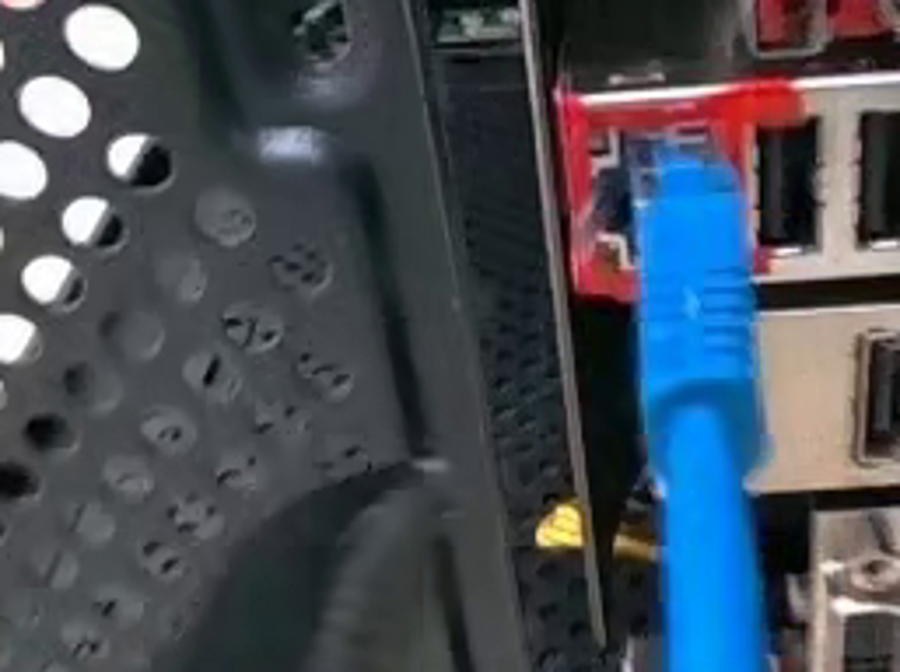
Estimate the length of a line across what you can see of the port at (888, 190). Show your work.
True size: about 1.2 cm
Edges: (886, 247), (891, 114)
Apparent size = sqrt((891 - 886)^2 + (247 - 114)^2) = 133 px
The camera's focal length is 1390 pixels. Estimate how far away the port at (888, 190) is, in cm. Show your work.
Distance from the camera = focal length * true size / apparent size = 1390 * 1.2 / 133 = 12.5 cm
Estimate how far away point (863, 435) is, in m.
0.140
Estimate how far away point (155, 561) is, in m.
0.138
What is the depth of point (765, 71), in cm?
11.7
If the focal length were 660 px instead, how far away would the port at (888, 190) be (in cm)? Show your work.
Distance from the camera = focal length * true size / apparent size = 660 * 1.2 / 133 = 6.0 cm
